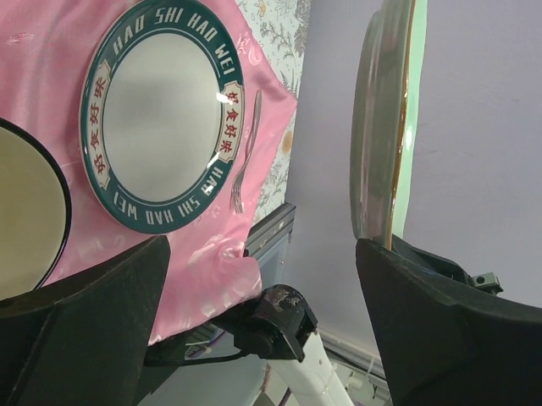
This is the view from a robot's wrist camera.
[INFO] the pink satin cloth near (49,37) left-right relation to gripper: Left.
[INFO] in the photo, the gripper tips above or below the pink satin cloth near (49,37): Below.
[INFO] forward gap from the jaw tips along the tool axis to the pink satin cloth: 113 mm.
